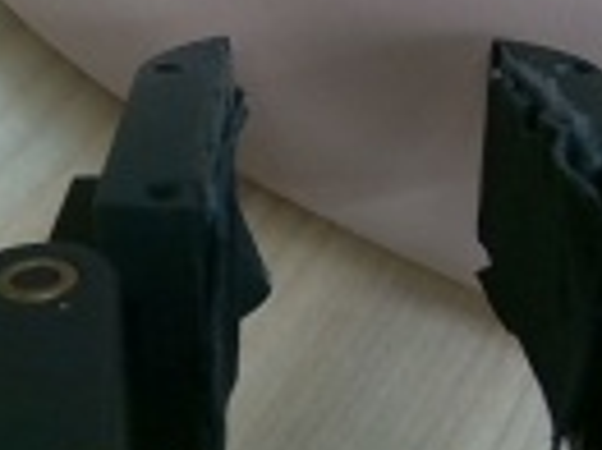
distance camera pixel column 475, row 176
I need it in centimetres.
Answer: ~11.5 centimetres
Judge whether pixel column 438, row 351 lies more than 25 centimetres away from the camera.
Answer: no
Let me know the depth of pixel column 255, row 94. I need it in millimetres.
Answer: ~109 millimetres
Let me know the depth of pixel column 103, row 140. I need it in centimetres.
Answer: ~13.4 centimetres
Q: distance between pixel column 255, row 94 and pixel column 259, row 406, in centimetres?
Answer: ~4.7 centimetres
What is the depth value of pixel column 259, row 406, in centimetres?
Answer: ~13.6 centimetres
